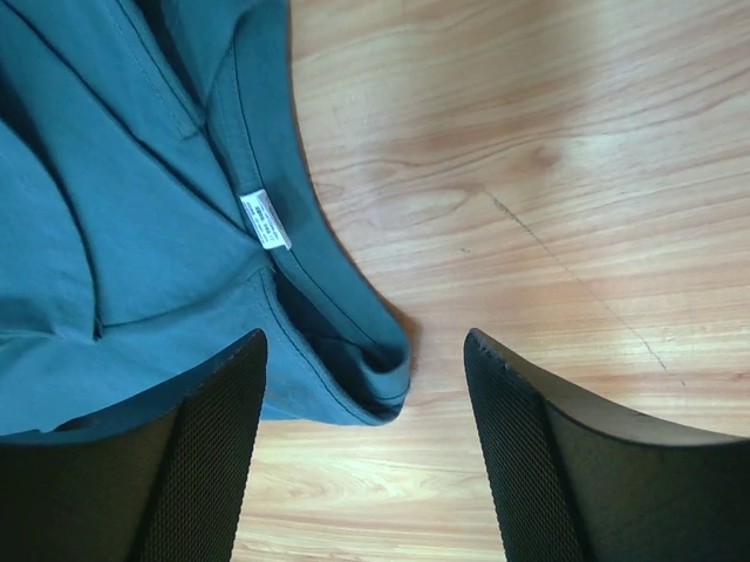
Suppose the blue-grey cloth seen at (x=147, y=116) gets bumped leftward in the photo. Does that move it toward the centre? Answer: no
If I flick the blue-grey cloth seen at (x=147, y=116) sideways toward whichever left-or-right border of the image is closest, does it go right or left? Answer: left
